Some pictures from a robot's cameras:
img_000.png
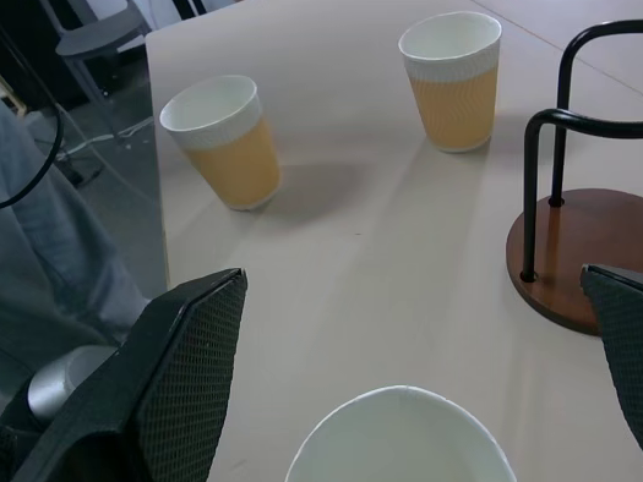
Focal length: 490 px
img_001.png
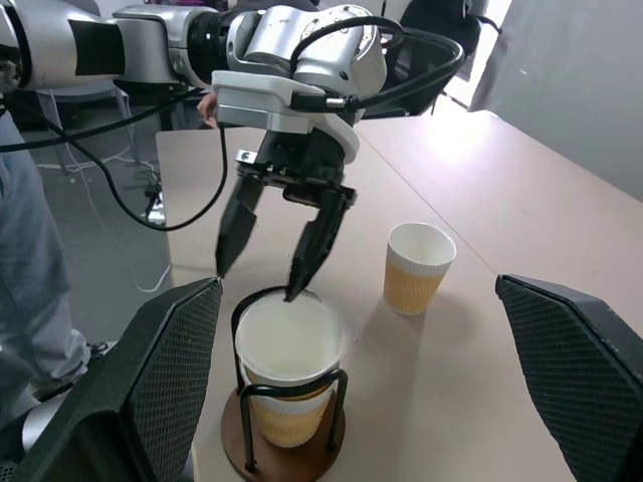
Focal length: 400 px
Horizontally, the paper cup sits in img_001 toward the right.
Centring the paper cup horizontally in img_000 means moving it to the left.
